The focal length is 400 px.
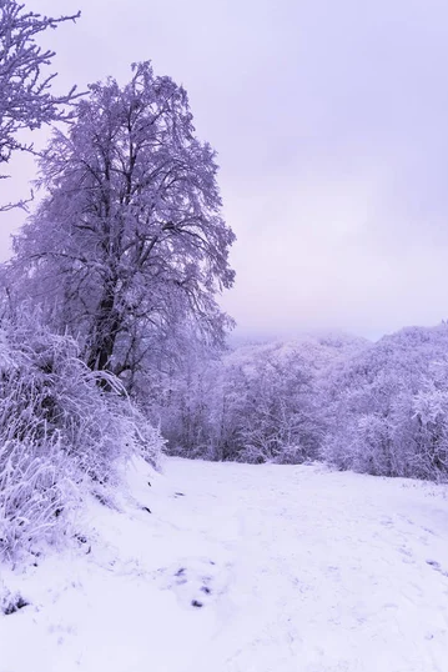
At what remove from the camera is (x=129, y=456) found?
4.91m

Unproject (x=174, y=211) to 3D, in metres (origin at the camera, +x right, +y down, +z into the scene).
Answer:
(-1.22, -3.01, 9.57)

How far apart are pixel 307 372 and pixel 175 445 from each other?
38.9 ft

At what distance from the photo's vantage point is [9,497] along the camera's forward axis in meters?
2.82

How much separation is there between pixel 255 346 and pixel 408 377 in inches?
1141

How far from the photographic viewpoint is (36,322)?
495 cm

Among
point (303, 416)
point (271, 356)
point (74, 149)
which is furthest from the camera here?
point (271, 356)

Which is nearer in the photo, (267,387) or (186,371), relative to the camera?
(186,371)

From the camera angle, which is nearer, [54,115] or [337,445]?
[54,115]

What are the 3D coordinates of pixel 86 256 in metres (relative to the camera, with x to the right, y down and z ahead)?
(-3.06, -1.76, 8.75)

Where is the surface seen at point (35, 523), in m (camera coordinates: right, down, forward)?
(-1.34, 1.34, 2.82)

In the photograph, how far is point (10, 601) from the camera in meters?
2.16

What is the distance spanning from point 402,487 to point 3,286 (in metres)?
9.13

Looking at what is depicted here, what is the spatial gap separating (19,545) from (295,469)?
34.6ft

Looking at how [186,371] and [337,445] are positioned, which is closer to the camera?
[186,371]

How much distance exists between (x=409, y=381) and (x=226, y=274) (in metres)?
11.5

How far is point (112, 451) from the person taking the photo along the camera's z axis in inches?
190

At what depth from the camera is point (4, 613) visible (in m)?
2.09

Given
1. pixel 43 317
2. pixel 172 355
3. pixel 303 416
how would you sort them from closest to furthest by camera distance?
1. pixel 43 317
2. pixel 172 355
3. pixel 303 416

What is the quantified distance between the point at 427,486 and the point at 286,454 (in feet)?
45.5

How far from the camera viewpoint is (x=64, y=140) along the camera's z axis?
9089mm

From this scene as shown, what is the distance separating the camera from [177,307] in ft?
32.0

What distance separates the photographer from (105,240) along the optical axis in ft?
30.5
